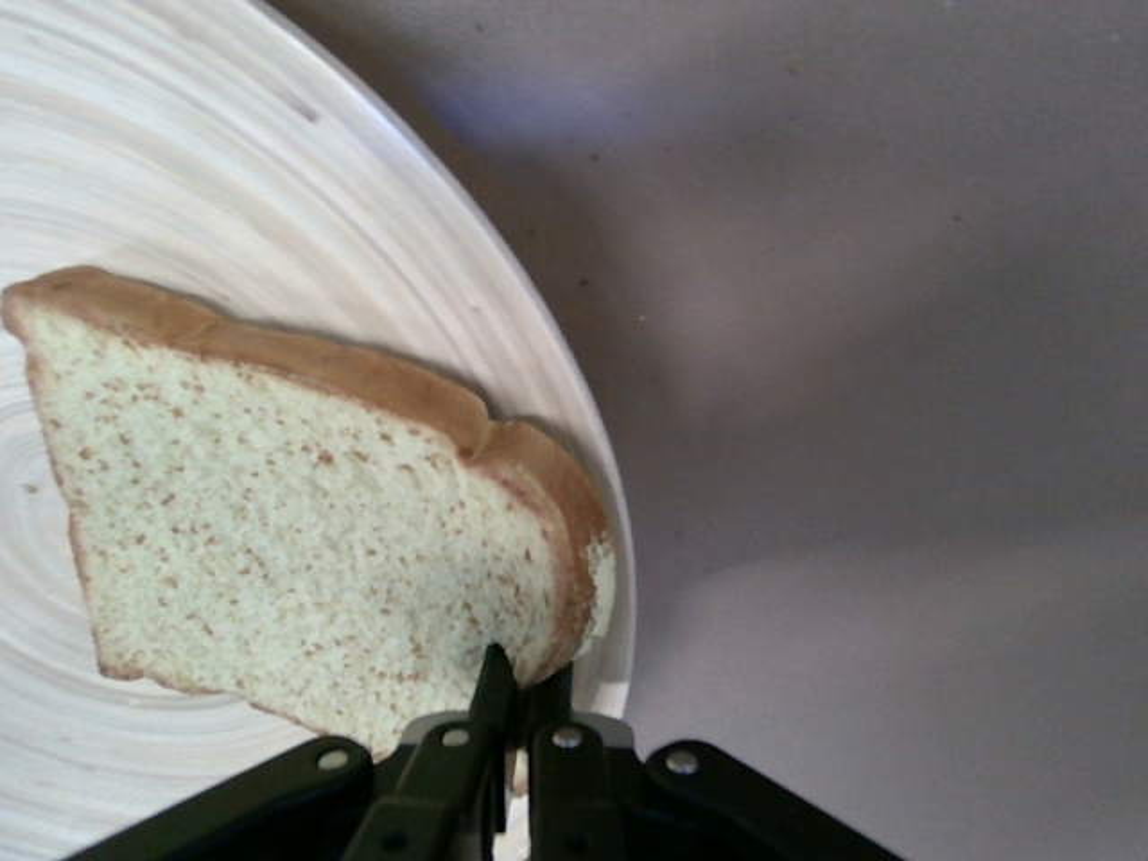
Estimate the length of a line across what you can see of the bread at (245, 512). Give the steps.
True size ≈ 12.8 cm
Endpoints: (48, 456), (607, 617)
Apparent size = √((607 - 48)² + (617 - 456)²) = 582 px
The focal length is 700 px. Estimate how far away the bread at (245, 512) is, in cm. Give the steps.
Distance from the camera = focal length · true size / apparent size = 700 · 12.8 / 582 = 15.4 cm
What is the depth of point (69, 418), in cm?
14.7
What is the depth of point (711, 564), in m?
0.206
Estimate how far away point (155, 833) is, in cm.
9.3
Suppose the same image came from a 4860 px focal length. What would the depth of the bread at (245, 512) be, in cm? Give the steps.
Distance from the camera = focal length · true size / apparent size = 4860 · 12.8 / 582 = 106.9 cm
